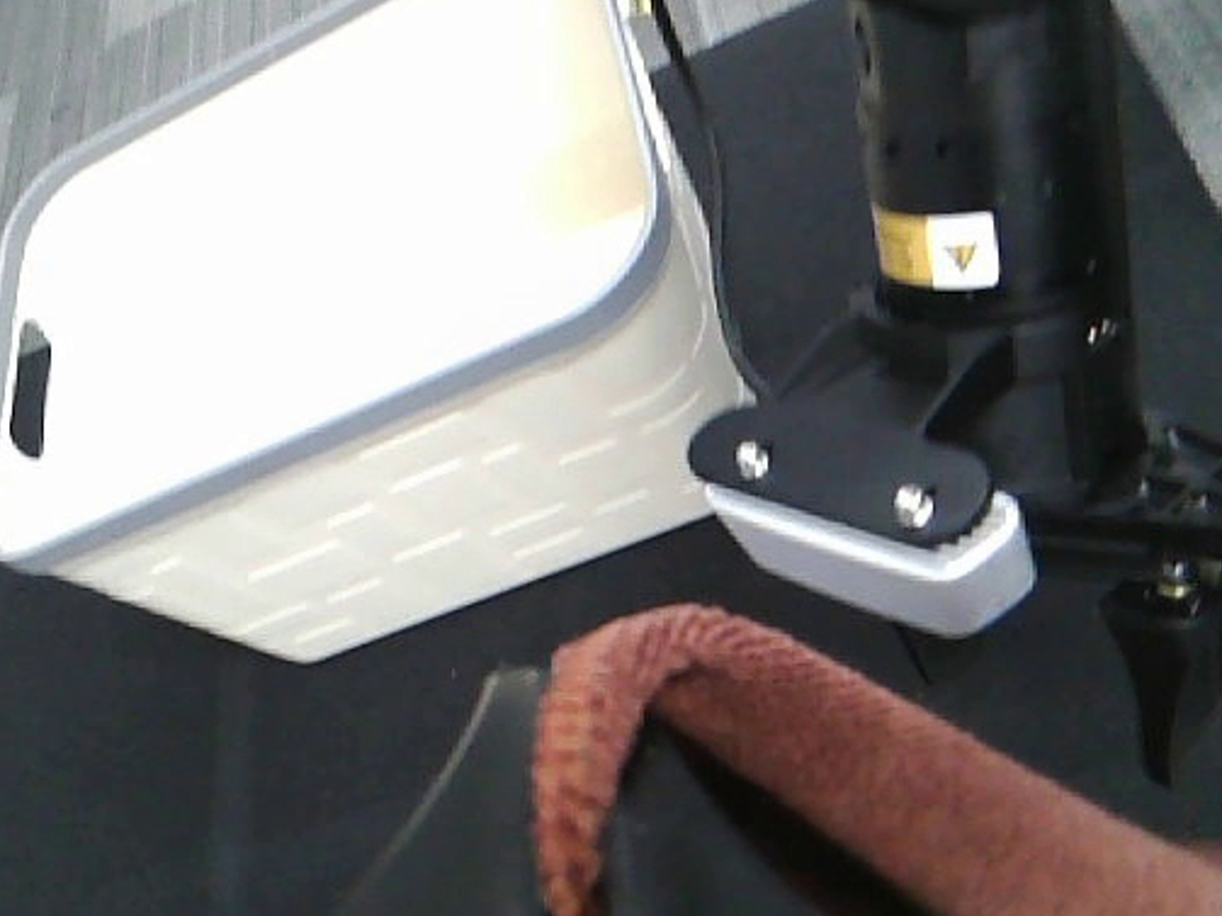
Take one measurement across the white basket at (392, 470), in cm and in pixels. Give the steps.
Actual size ≈ 31.7 cm
Edge pixels: (220, 69), (427, 619)
Apparent size = √((427 - 220)² + (619 - 69)²) = 588 px
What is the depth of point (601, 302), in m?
0.46
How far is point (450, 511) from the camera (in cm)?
57.1
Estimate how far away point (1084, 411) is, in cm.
29.6
